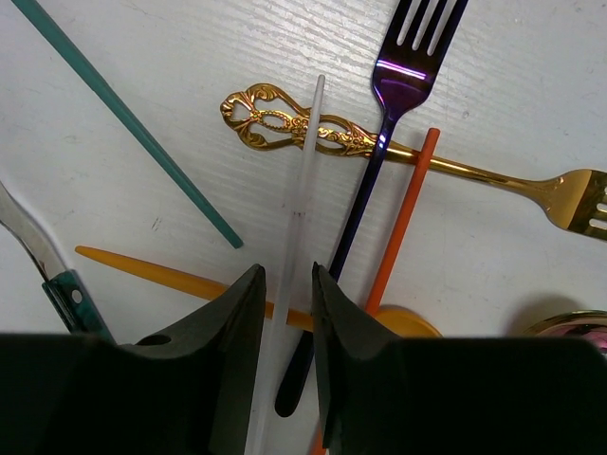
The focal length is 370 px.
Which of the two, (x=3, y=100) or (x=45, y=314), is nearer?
(x=3, y=100)

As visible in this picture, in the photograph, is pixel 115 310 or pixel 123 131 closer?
pixel 123 131

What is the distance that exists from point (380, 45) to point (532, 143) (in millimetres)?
73

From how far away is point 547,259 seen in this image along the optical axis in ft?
0.536

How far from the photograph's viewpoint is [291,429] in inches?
7.68

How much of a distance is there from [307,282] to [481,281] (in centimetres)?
7.9

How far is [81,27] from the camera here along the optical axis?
14.3 centimetres

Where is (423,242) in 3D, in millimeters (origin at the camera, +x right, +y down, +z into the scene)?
(53, 4, 163)

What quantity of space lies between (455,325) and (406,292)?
0.097ft

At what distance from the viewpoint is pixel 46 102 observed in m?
0.152

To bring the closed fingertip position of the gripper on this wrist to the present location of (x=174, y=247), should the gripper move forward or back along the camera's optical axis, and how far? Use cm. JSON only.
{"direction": "forward", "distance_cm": 1.9}

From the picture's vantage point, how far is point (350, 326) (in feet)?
0.280

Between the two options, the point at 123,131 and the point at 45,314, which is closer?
the point at 123,131

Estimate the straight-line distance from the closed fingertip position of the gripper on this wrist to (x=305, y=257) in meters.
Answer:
0.020

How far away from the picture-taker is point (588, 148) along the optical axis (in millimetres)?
149

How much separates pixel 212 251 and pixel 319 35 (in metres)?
0.100

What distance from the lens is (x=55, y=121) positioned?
0.506 ft

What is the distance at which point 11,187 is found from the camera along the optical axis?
0.534ft

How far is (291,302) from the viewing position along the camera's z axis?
174mm

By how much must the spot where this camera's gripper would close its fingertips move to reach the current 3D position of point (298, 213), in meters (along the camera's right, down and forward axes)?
(0.004, -0.025, 0.012)

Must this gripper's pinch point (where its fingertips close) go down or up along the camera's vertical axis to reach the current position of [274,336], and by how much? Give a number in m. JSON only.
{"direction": "down", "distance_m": 0.033}

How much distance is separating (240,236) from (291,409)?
0.095 m

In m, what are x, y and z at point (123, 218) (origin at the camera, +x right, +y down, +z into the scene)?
(-0.080, -0.007, 0.165)

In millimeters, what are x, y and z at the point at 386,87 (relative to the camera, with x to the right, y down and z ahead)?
(32, -56, 143)

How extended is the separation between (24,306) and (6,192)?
5.7cm
